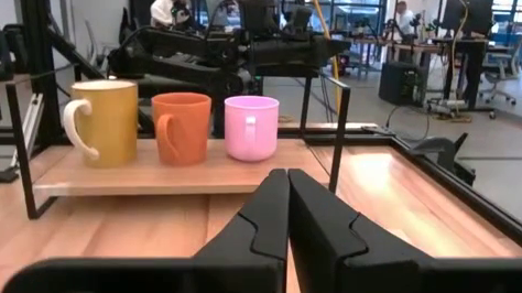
Carrying the yellow mug @ (99, 118) to the orange mug @ (180, 108) means a horizontal move to the right in the frame.
If the white handle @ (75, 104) were picked up and set down at the orange mug @ (180, 108), it would have traveled across the image to the right.
